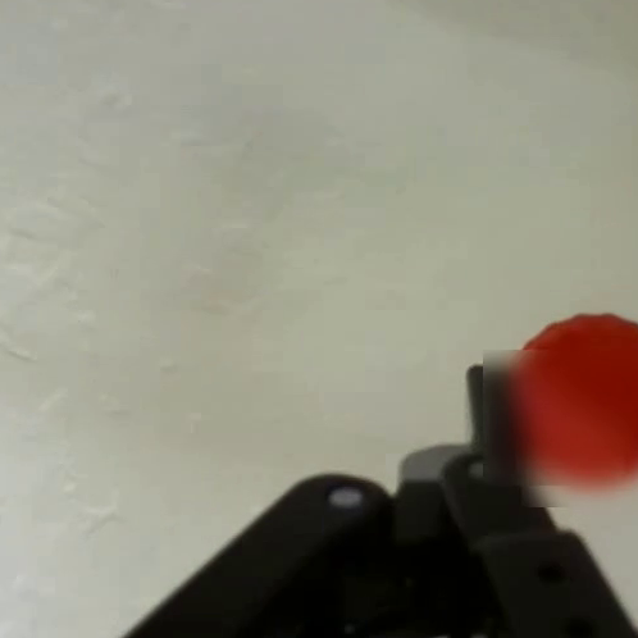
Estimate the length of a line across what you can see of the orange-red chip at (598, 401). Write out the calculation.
Physical size ≈ 2.9 cm
Endpoints: (584, 314), (613, 484)
Apparent size = sqrt((613 - 584)^2 + (484 - 314)^2) = 172 px
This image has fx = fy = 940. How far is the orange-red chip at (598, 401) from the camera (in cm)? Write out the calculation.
Distance from the camera = focal length * physical size / apparent size = 940 * 2.9 / 172 = 15.8 cm
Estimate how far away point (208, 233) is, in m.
0.411
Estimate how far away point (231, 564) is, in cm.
10.7
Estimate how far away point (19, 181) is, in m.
0.421
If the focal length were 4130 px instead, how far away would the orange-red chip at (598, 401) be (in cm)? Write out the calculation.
Distance from the camera = focal length * physical size / apparent size = 4130 * 2.9 / 172 = 69.6 cm
